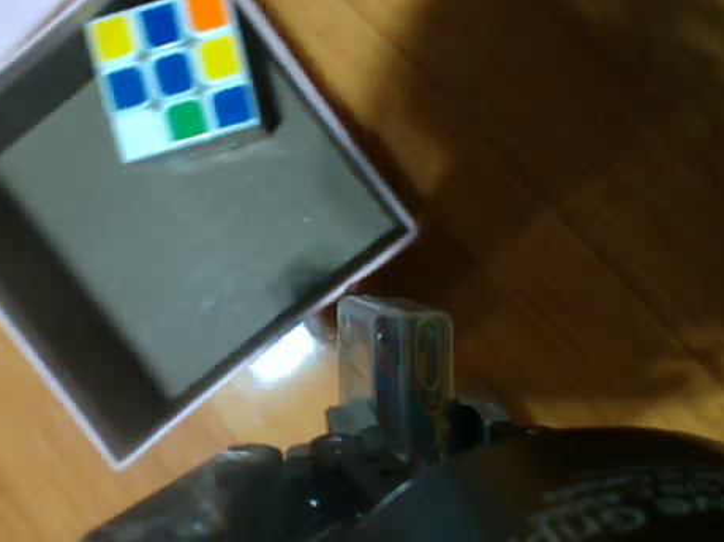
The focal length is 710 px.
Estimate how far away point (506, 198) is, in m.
0.326
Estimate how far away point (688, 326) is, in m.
0.325
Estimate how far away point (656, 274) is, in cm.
32.5
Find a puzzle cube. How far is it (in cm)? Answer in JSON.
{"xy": [168, 52], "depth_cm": 27.3}
